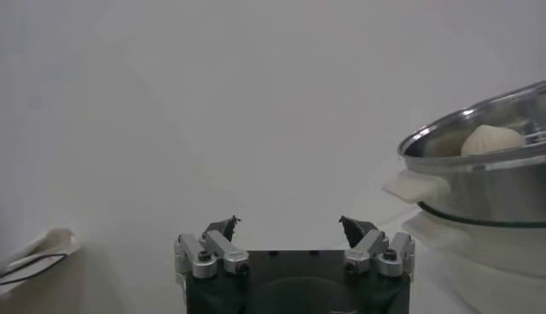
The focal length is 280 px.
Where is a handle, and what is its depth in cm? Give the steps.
Pixel: (414, 187)
Edges: (387, 181), (444, 195)
Size in the image = √((444 - 387)² + (195 - 181)²) = 59 px
Actual size ≈ 7.3 cm
Depth = focal length · actual size / size in the image = 280 · 7.3 / 59 = 34.6 cm
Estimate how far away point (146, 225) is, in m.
0.64
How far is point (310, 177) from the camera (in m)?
0.65
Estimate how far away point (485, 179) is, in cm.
26.1
